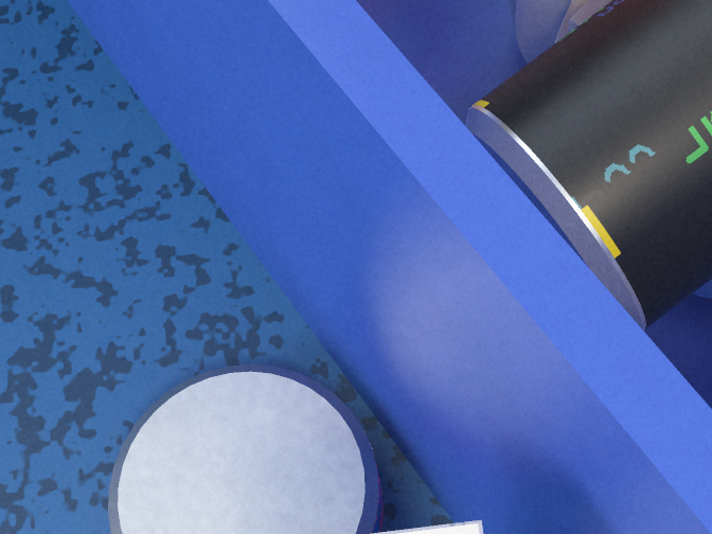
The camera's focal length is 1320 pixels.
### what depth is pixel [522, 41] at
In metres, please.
0.499 meters.

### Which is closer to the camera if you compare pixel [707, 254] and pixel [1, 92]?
Pixel [707, 254] is closer.

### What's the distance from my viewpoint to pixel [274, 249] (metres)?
Depth: 0.434 meters.

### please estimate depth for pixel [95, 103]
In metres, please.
It's 0.515 meters away.

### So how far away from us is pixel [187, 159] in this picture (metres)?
About 0.495 meters from the camera.

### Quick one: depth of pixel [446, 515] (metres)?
Pixel [446, 515] sits about 0.435 meters away.

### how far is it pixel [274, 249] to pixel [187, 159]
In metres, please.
Just about 0.080 meters.

